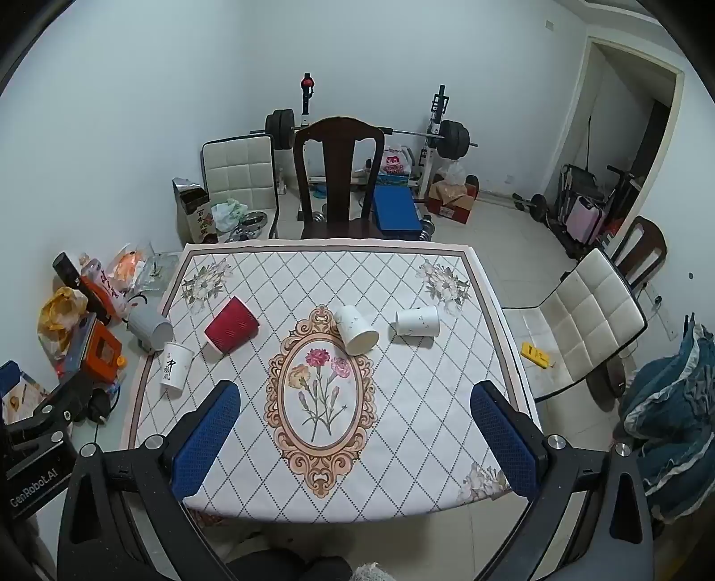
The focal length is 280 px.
[INFO] point x=511, y=230 range from camera (inches): 90.6
[INFO] the red ribbed cup seen at x=232, y=330 depth estimate (inches): 21.2
[INFO] point x=206, y=135 depth (from camera) (inches): 46.6
[INFO] farther from camera (the white padded chair seen at x=576, y=322 vs point x=391, y=237): point x=391, y=237
[INFO] point x=119, y=318 depth (from camera) (inches): 22.7
[INFO] point x=214, y=147 camera distance (inches): 45.9
[INFO] point x=242, y=169 distance from viewpoint (inches): 50.3
[INFO] camera-to-point x=425, y=510 distance (inches): 15.3
